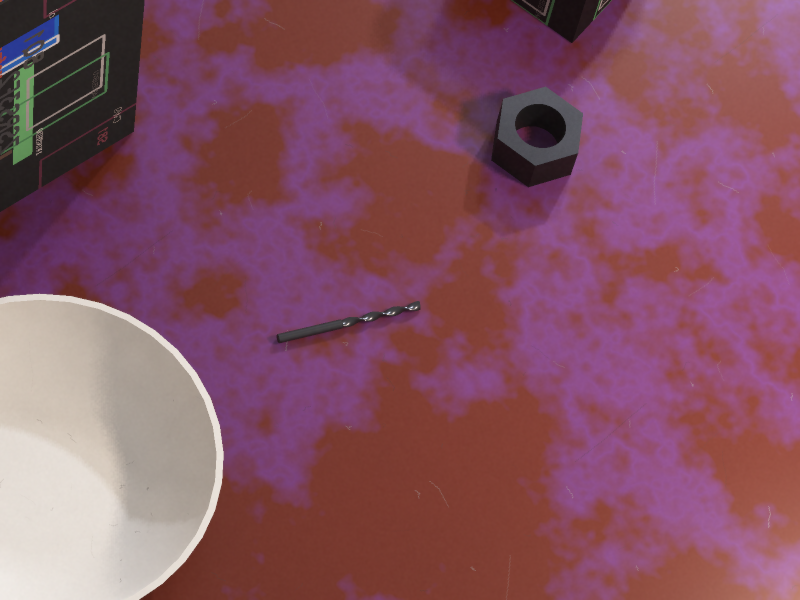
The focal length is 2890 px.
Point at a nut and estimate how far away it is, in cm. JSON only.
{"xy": [547, 118], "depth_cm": 137.3}
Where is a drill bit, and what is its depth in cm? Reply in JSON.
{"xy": [343, 323], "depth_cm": 131.6}
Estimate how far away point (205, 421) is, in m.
1.25
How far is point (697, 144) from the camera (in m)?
1.39
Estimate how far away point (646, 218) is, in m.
1.37
